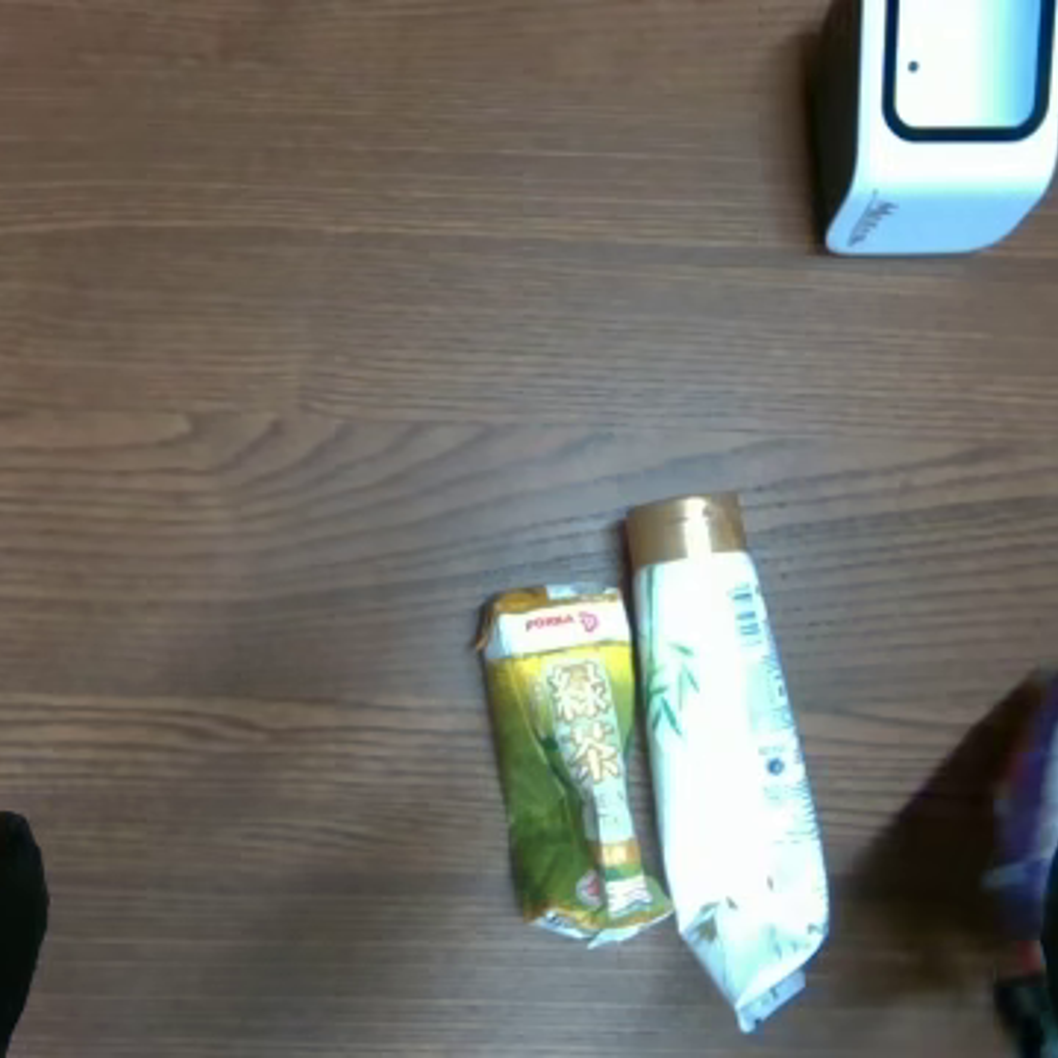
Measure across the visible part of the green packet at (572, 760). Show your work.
Actual size ≈ 13.5 cm
Edges: (548, 589), (599, 944)
Apparent size = √((599 − 548)² + (944 − 589)²) = 359 px
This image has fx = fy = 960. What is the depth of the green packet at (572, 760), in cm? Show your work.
Distance = focal length × actual size ÷ apparent size = 960 × 13.5 ÷ 359 = 36.1 cm
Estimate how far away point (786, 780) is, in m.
0.370
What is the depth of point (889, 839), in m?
0.415
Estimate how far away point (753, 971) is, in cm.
35.2
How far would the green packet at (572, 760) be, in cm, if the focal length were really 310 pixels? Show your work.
Distance = focal length × actual size ÷ apparent size = 310 × 13.5 ÷ 359 = 11.7 cm
